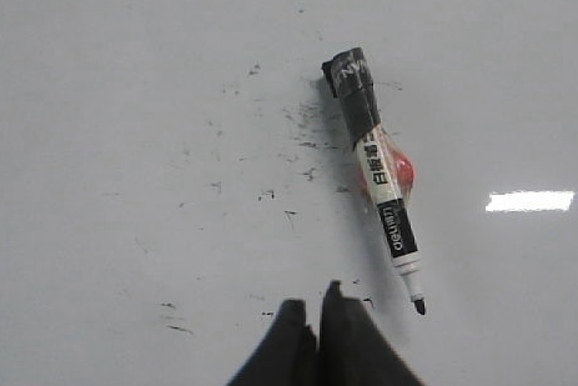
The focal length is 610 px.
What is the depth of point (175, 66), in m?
0.34
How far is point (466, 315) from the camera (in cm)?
32.7
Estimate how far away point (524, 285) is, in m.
0.33
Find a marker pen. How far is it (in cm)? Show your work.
Location: (386, 168)
Edge pixels: (343, 53), (419, 263)
Apparent span = sqrt((419 - 343)^2 + (263 - 53)^2) = 223 px
Real span ≈ 11.3 cm
Distance = focal length * real span / apparent span = 610 * 11.3 / 223 = 30.9 cm
